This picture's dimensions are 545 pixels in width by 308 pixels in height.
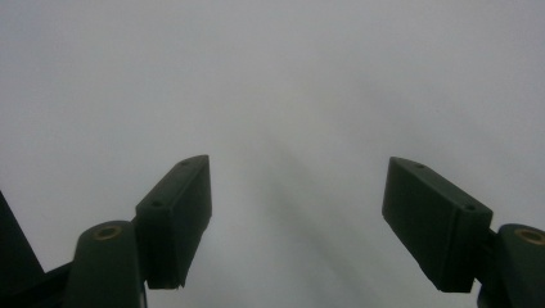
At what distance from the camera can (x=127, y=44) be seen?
0.206m

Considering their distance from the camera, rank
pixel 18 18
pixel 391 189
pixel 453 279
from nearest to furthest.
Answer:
pixel 453 279
pixel 391 189
pixel 18 18

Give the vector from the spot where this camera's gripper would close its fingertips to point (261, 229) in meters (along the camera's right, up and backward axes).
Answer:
(-0.015, -0.038, -0.053)

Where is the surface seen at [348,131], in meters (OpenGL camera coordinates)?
(0.051, 0.015, -0.185)

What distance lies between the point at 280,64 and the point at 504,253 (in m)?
0.170

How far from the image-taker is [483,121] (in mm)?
188

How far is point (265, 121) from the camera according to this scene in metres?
0.187

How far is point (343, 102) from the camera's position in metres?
0.192

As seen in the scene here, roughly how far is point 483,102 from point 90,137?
0.268 m

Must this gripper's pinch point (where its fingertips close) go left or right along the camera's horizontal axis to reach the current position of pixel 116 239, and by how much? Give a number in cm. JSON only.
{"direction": "left", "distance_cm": 4.4}

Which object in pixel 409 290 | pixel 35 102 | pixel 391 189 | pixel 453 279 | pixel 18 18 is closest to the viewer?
pixel 453 279

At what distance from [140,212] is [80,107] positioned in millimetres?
164

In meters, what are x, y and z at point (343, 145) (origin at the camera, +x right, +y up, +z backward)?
(0.047, 0.005, -0.182)

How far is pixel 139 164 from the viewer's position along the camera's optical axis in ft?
0.579

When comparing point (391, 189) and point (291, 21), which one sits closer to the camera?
point (391, 189)

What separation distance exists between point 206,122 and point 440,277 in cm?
15.3

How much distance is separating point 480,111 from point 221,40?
0.622ft

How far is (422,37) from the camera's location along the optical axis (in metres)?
0.210

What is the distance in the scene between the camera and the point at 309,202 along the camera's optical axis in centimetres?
17.0

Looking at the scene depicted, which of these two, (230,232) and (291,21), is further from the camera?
(291,21)

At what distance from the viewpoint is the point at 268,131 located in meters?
0.185

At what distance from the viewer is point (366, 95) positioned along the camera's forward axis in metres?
0.194

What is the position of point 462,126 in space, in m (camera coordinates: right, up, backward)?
(0.128, 0.019, -0.187)

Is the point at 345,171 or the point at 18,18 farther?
the point at 18,18

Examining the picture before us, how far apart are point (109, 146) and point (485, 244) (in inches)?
7.68

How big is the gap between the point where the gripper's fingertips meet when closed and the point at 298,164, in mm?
66

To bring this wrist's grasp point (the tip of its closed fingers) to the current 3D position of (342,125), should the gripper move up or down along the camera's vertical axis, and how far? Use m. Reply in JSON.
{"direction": "up", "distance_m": 0.026}
